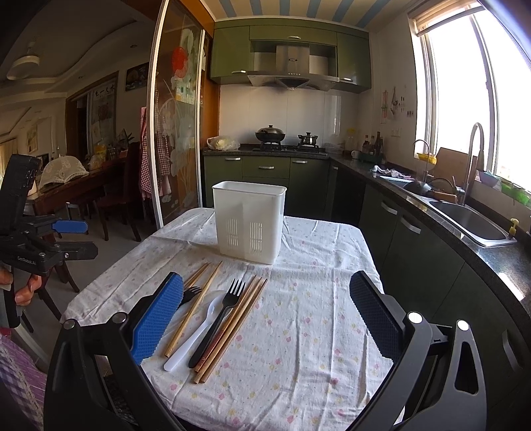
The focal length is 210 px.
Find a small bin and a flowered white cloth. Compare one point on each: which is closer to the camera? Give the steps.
Small bin: at (249, 210), depth ≈ 39.3 cm
Flowered white cloth: at (303, 364), depth ≈ 21.9 cm
Depths: 21.9 < 39.3
Answer: flowered white cloth
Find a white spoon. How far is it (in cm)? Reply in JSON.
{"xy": [179, 353], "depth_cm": 22.0}
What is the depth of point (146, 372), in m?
0.182
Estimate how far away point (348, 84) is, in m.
1.732
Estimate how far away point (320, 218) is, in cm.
217.3
